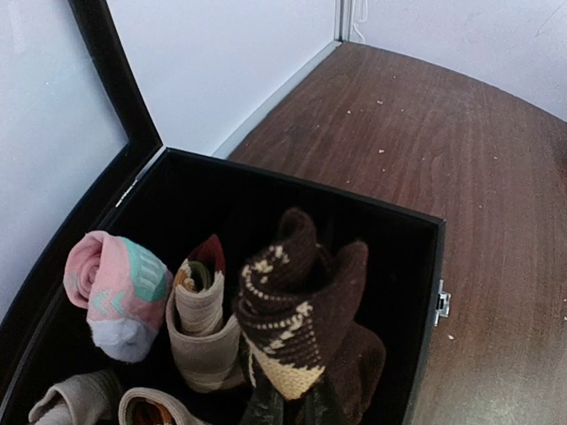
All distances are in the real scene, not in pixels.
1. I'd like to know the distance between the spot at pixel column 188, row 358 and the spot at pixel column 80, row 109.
approximately 19.0 centimeters
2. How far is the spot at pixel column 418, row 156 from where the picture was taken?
approximately 34.0 centimeters
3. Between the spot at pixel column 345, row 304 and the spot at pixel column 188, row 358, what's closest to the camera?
the spot at pixel column 345, row 304
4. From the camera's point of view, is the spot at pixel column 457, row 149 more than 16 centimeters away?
yes
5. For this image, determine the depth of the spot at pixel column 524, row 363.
approximately 19.4 centimeters
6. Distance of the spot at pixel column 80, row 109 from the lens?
approximately 17.1 centimeters
